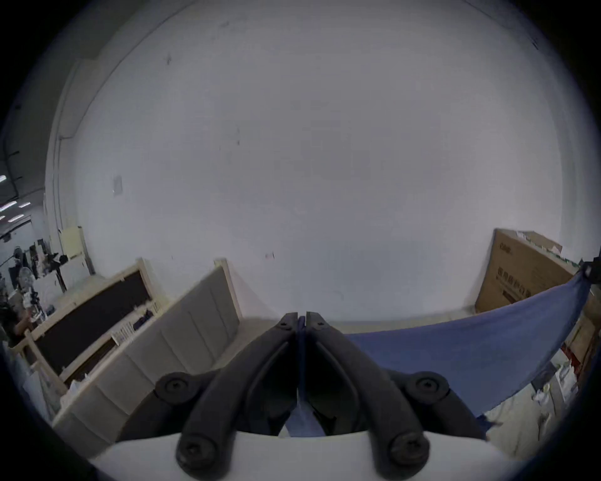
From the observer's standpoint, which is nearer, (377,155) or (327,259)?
(377,155)

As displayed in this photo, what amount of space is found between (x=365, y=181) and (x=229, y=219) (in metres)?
0.65

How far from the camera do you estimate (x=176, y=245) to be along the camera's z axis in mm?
955

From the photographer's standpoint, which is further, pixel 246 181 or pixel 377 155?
pixel 246 181

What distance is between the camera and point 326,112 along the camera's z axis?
0.61 meters

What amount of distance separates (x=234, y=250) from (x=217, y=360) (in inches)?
22.24

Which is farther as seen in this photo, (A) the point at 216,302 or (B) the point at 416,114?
(A) the point at 216,302

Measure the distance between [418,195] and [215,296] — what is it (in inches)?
40.67

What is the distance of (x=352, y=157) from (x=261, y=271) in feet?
2.24

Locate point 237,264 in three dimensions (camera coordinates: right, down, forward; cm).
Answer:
(-33.4, 12.1, 89.8)

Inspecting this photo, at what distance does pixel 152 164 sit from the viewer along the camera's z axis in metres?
0.83

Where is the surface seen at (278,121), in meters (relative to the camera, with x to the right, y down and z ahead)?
(-0.096, -0.517, 0.651)

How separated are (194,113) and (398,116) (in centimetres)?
100.5

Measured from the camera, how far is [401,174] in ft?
2.07

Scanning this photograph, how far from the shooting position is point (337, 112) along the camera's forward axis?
0.60m

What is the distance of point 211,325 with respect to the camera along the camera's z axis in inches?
27.45

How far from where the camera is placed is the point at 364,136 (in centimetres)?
61.1

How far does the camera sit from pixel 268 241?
0.83 m

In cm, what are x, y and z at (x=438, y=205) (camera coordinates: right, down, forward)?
(61.2, -15.8, 63.1)

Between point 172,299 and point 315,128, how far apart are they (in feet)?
4.95

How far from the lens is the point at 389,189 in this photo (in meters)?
0.66
